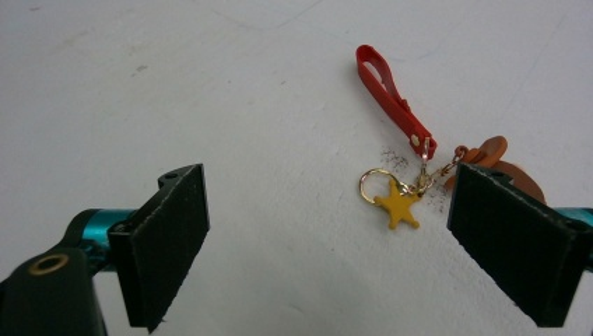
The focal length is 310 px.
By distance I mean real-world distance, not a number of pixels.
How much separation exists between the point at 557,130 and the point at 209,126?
24.1 cm

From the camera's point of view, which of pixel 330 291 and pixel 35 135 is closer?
pixel 330 291

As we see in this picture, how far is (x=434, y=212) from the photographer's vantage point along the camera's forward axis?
0.175 metres

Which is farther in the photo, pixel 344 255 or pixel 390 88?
pixel 390 88

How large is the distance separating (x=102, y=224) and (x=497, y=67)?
0.285 meters

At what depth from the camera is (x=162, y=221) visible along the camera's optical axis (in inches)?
2.90

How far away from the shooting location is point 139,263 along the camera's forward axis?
0.064m

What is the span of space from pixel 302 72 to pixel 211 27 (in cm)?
11.2

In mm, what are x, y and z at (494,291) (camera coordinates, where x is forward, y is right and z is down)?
(150, 99, 62)

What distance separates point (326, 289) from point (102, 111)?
210 millimetres

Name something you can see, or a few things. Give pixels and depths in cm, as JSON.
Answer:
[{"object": "keychain", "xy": [402, 114], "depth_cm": 19.8}]

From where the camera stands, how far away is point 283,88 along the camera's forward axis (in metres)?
0.239

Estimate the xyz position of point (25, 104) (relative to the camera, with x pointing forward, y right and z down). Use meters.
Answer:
(0.242, -0.217, -0.051)

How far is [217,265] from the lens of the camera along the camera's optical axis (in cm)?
16.4

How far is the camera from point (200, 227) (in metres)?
0.093

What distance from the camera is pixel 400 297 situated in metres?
0.151

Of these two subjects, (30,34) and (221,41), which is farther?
(30,34)

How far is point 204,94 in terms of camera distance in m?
0.239
